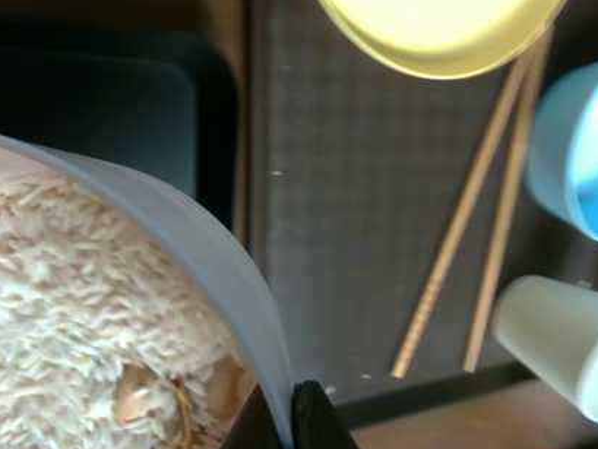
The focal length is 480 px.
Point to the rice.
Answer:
(73, 337)

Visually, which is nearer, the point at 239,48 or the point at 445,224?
the point at 239,48

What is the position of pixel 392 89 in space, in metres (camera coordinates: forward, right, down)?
(0.271, 0.052, -0.075)

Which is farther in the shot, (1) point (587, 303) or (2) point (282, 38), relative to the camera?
(1) point (587, 303)

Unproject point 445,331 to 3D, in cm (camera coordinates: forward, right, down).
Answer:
(33.8, 10.3, 7.6)

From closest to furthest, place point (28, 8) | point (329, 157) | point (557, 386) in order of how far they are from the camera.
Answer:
1. point (28, 8)
2. point (329, 157)
3. point (557, 386)

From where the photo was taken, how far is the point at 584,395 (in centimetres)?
27.9

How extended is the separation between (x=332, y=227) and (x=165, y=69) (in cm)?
12.5

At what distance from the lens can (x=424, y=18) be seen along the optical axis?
265mm

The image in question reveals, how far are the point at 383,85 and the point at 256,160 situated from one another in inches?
3.30

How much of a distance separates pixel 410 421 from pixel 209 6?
0.303m

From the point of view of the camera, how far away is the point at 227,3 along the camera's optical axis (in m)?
0.224

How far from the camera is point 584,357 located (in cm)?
27.7

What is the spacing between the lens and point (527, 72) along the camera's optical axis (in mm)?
305

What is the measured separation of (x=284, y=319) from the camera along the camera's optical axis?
281 mm

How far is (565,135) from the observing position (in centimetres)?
28.5

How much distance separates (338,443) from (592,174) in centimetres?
35.1

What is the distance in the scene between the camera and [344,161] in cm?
27.0
